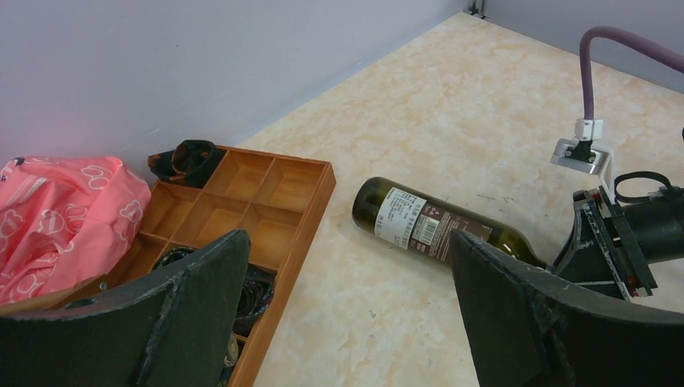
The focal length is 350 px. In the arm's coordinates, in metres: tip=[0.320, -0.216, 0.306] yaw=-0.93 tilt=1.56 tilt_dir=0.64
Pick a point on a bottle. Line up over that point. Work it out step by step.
Bottle: pixel (406, 217)
Going straight down, the gripper lands at: (395, 382)
Gap right in the picture ≈ 0.032 m
Gap up in the picture ≈ 0.155 m
Picture right, in the arm's axes = (cos(yaw), sin(yaw)) = (cos(-0.93), sin(-0.93)) = (0.598, -0.802)
Picture up, in the arm's axes = (-sin(yaw), cos(yaw)) = (0.802, 0.598)
Move = gap right × picture right + gap up × picture up = 0.032 × (0.598, -0.802) + 0.155 × (0.802, 0.598) = (0.143, 0.067) m
Goal = tip + move = (0.320, -0.216) + (0.143, 0.067) = (0.463, -0.149) m
Distance to move = √(0.143² + 0.067²) = 0.158 m
Lined up before moving (within 0.02 m)? 0.158 ≥ 0.02, so no
